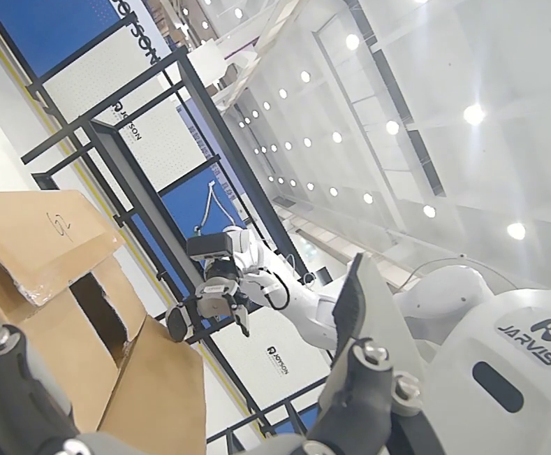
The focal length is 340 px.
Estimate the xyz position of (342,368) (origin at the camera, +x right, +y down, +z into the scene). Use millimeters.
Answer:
(16, 33, 82)

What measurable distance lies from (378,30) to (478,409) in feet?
18.55

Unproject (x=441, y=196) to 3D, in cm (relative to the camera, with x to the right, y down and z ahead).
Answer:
(252.9, -47.8, 587.3)

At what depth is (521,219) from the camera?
5.11 metres

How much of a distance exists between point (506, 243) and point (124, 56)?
5.53 metres

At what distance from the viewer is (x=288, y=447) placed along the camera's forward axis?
0.199 ft

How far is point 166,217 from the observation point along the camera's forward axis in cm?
129.2

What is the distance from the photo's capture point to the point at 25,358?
0.06 m

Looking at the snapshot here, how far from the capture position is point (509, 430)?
357 mm

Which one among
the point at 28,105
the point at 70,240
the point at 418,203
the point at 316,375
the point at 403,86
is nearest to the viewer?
the point at 70,240

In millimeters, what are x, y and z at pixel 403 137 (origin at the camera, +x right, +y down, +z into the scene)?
(1918, -1366, 5701)

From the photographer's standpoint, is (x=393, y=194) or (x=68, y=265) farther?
(x=393, y=194)

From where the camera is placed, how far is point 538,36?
4187 mm

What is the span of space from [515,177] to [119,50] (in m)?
5.00

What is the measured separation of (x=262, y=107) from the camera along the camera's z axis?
631.2 centimetres

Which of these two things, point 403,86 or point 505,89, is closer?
point 505,89

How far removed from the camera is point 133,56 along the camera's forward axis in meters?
2.82

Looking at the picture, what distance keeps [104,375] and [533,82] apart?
17.787ft

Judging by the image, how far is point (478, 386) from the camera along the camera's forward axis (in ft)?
1.33

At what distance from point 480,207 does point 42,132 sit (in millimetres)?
5703

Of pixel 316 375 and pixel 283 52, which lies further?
pixel 283 52

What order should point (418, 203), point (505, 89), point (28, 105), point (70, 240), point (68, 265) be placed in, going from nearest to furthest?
point (68, 265) → point (70, 240) → point (28, 105) → point (505, 89) → point (418, 203)

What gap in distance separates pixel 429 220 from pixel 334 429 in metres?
6.58
